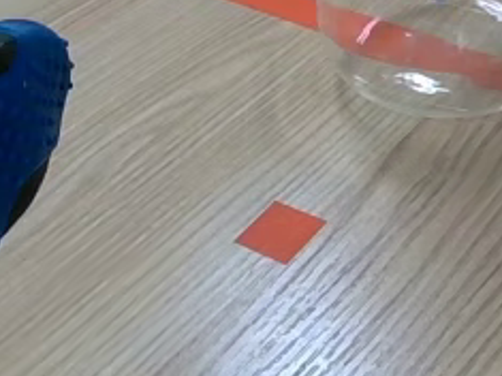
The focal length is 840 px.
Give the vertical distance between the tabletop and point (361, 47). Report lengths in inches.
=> 1.3
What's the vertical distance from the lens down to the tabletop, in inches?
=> 7.0
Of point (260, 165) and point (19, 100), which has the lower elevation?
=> point (260, 165)
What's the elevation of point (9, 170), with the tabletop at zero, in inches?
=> 4.6
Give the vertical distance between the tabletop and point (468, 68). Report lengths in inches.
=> 1.2
